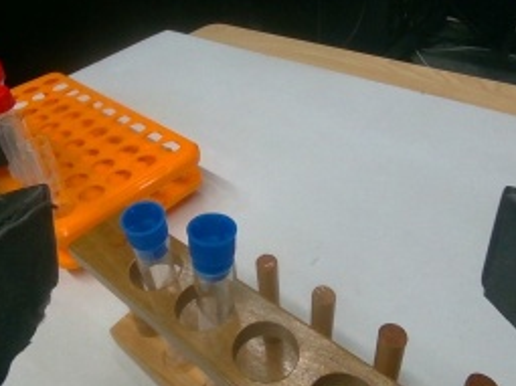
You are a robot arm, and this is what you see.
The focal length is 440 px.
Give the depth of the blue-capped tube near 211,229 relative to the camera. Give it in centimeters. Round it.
15
